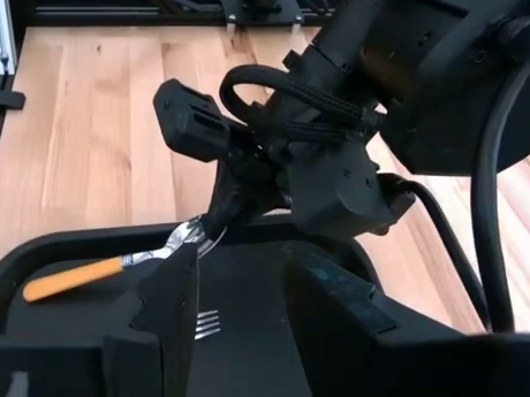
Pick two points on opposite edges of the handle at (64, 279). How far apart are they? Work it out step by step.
Real size ≈ 8.9 cm
Edge pixels: (23, 294), (121, 261)
Size in the image = √((121 - 23)² + (294 - 261)²) = 103 px
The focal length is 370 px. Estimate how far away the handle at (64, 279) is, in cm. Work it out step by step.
Distance from the camera = focal length · real size / size in the image = 370 · 8.9 / 103 = 32.0 cm
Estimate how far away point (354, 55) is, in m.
0.194
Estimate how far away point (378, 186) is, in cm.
22.3
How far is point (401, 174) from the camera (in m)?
0.456
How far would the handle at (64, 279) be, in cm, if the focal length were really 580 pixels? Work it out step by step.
Distance from the camera = focal length · real size / size in the image = 580 · 8.9 / 103 = 50.1 cm
